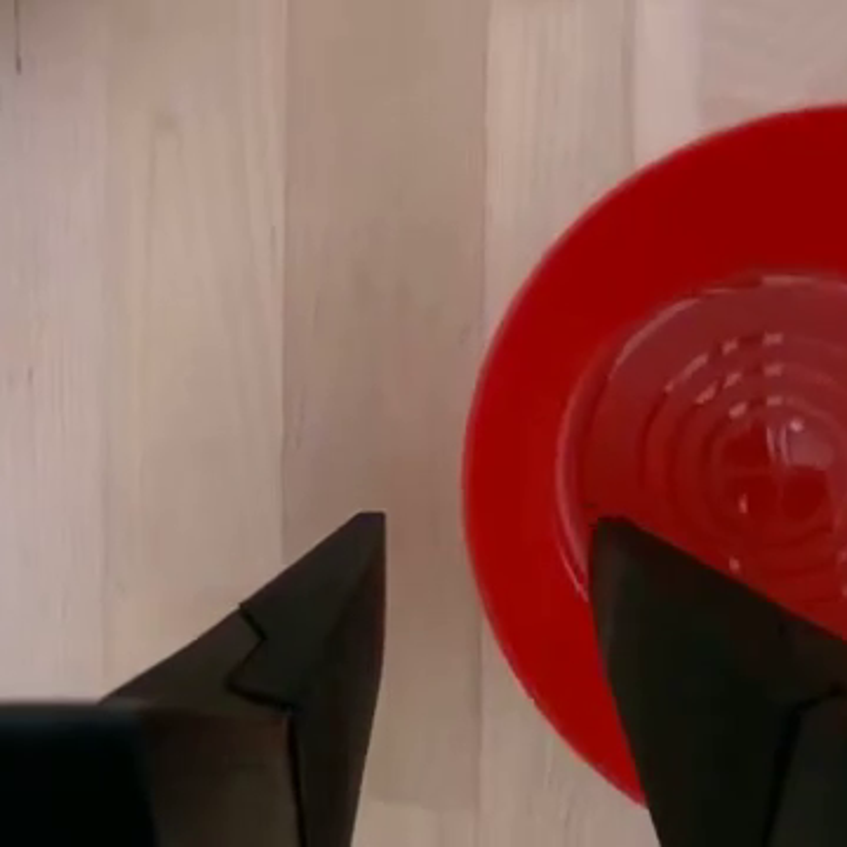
[INFO] the red bowl seen at (782, 448) z distance from camera: 14.8 centimetres.
[INFO] the red bowl seen at (782, 448) lateral offset from jaws: Right 5.9 centimetres.
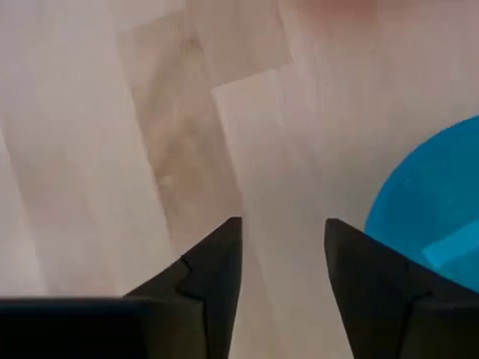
[INFO] the teal bowl seen at (478, 214) z distance from camera: 14.3 centimetres.
[INFO] the teal bowl seen at (478, 214) lateral offset from jaws: Right 8.8 centimetres.
